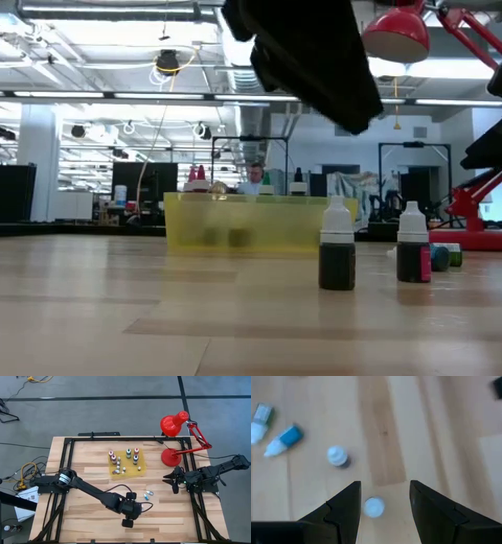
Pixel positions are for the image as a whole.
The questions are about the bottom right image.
From the end effector fingertips to the green bottle seen at [259, 416] it is 17.5 cm.
